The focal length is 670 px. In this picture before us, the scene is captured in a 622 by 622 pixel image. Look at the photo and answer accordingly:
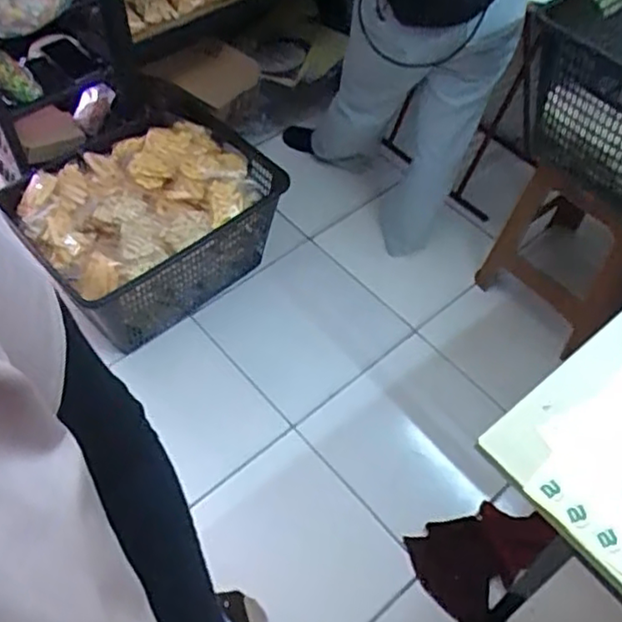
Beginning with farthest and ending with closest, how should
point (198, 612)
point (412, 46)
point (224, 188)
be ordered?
point (224, 188) > point (412, 46) > point (198, 612)

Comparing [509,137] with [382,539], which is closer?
[382,539]

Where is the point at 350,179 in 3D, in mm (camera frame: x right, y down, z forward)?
(113, -376, 1897)

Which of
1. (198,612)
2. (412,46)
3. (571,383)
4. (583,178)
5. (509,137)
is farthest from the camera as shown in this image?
(509,137)

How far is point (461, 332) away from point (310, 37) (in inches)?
36.94

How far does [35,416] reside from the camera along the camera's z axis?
28.2 centimetres

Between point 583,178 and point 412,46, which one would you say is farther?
point 583,178

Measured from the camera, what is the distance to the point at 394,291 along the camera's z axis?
178.7 cm

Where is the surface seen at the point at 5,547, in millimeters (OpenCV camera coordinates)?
(-112, 86, 250)

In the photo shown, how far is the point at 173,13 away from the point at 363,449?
1036 mm

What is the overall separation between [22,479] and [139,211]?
4.060ft

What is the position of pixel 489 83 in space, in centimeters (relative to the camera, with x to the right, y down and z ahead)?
(38.5, -49.2, 142.6)

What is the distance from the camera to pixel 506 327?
5.714 ft

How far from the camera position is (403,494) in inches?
56.94

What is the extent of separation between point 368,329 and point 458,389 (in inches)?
12.73

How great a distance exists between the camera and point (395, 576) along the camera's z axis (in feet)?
4.437

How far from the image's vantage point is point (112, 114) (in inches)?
61.70

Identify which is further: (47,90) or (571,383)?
(47,90)

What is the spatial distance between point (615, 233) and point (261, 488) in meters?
0.938

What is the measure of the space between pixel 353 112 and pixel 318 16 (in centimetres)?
37.3

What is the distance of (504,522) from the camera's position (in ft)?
4.565

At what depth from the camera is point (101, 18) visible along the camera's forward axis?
1.323 metres

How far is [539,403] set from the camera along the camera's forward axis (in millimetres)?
747
